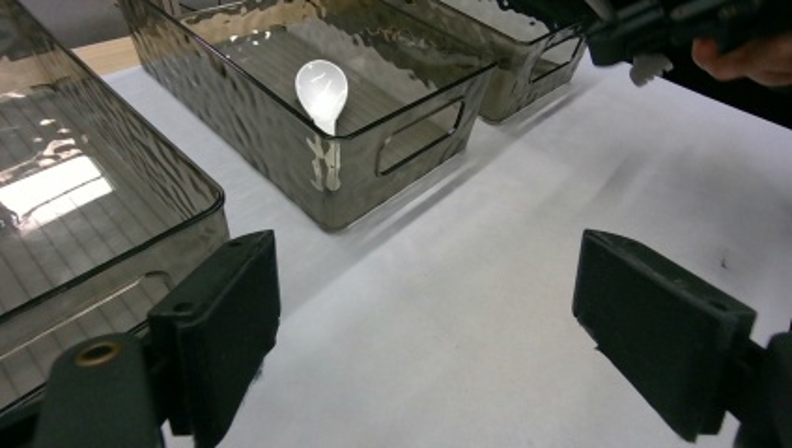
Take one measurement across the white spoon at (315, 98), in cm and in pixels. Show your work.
True size ≈ 3.9 cm
Endpoints: (297, 98), (346, 98)
Size in pixels = 346 - 297 = 49 px
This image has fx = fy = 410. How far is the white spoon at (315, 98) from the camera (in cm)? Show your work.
Distance from the camera = focal length · true size / size in pixels = 410 · 3.9 / 49 = 32.6 cm
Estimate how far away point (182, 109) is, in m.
0.319
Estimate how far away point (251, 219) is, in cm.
25.7
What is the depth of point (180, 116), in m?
0.313
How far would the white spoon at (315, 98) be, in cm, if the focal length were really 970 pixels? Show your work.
Distance from the camera = focal length · true size / size in pixels = 970 · 3.9 / 49 = 77.2 cm
